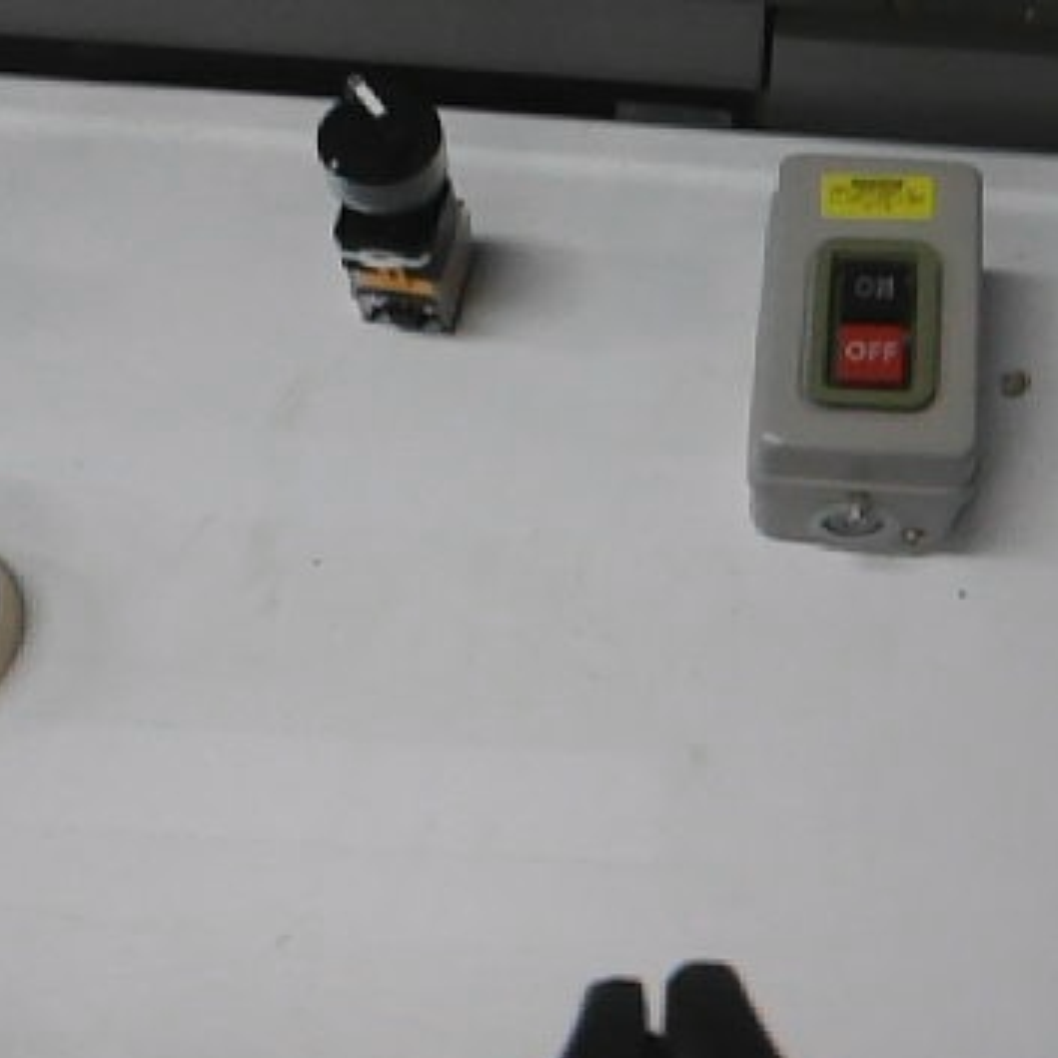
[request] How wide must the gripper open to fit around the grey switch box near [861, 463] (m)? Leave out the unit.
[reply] 0.057
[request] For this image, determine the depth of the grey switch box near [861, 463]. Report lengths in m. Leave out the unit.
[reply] 0.378
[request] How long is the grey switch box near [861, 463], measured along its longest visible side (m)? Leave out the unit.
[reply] 0.108
